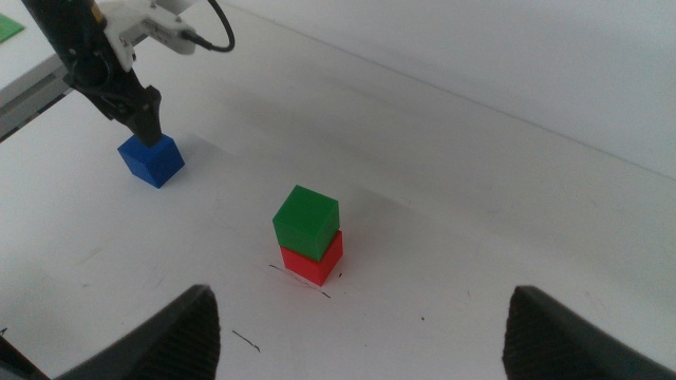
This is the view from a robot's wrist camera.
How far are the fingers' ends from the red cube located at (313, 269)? My estimate: 40.3 cm.
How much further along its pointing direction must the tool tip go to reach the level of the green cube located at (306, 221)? About 33.1 cm.
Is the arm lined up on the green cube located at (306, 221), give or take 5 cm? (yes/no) No
